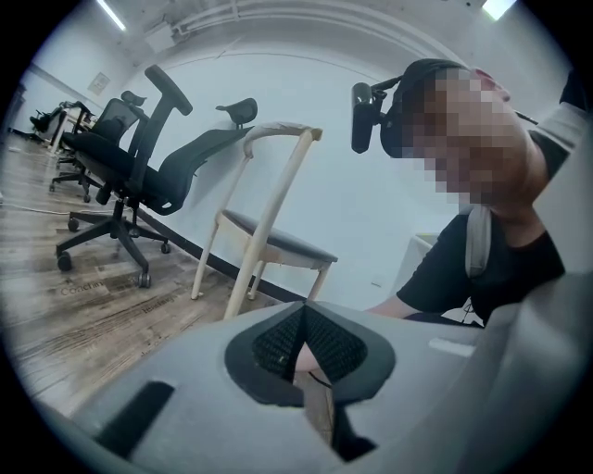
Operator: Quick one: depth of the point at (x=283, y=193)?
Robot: 270 millimetres
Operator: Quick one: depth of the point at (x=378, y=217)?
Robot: 849 millimetres
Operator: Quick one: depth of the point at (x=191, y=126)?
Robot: 862 millimetres
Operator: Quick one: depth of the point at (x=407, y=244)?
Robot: 852 millimetres
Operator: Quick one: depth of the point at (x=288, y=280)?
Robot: 861 millimetres
